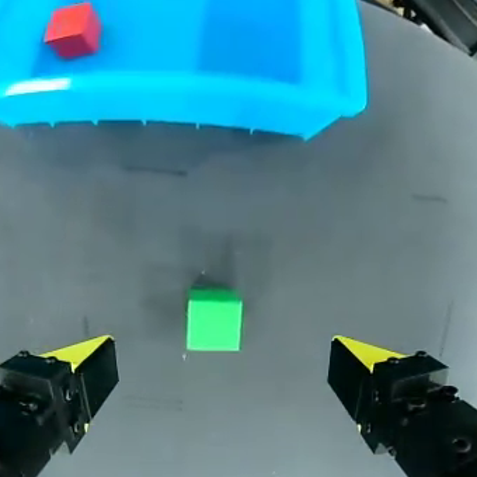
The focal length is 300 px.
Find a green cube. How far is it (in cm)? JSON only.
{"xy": [215, 321], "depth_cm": 15.4}
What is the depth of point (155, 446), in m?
0.18
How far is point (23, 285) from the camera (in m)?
0.17
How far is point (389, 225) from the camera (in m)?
0.20
